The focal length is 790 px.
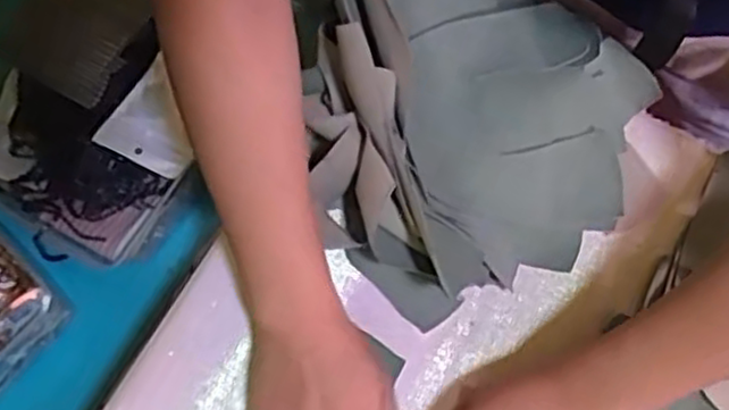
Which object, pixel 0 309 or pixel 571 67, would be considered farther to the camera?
pixel 0 309

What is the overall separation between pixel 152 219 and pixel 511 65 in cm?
30.5

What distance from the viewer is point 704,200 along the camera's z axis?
0.509 metres

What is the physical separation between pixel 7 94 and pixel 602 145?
475mm

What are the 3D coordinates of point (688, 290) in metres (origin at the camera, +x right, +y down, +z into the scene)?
(0.164, 0.043, 0.383)

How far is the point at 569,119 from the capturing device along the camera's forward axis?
0.517 m

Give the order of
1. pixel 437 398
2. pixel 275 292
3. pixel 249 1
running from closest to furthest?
1. pixel 249 1
2. pixel 275 292
3. pixel 437 398

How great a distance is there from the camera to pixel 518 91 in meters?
0.514

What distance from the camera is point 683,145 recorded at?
0.523 meters

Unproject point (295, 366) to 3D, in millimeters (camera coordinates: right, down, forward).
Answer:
(-36, 88, 446)

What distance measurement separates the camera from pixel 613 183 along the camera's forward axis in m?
0.515

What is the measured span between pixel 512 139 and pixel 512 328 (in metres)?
0.122

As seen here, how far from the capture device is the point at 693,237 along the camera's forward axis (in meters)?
0.500

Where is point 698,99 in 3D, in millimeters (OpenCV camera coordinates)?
(290, -92, 655)

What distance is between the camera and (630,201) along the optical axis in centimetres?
51.4

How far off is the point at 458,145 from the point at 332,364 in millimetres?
156

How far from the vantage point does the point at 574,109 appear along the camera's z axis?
0.519 metres

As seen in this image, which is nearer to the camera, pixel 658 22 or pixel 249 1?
pixel 249 1

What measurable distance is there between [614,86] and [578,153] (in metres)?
0.055

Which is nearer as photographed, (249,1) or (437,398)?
(249,1)

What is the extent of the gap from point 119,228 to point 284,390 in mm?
249

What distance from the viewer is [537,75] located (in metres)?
0.519

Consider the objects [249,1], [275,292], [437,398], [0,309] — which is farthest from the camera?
[0,309]
